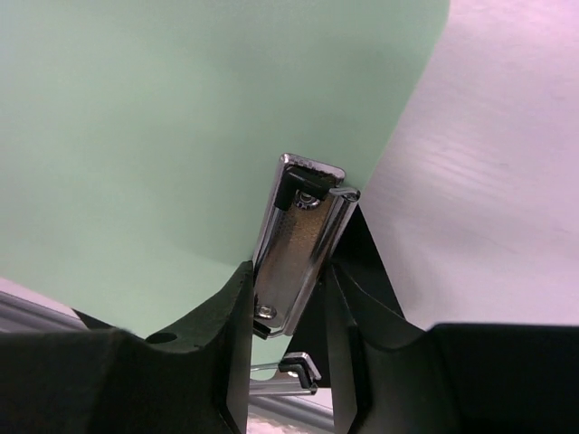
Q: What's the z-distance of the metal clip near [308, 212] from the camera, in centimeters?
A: Somewhere near 13.4 cm.
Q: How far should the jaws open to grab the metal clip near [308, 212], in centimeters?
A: It measures about 2.8 cm.
